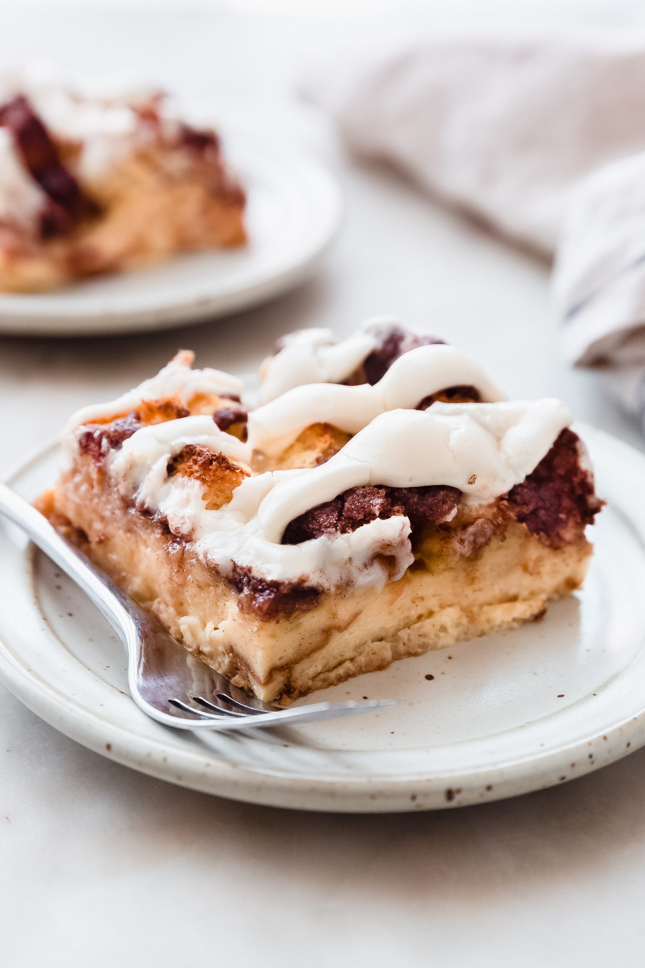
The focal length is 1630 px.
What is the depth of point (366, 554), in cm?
28.9
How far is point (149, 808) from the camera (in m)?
0.277
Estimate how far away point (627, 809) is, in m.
0.280
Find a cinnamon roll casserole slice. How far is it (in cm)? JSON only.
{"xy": [330, 506], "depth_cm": 29.1}
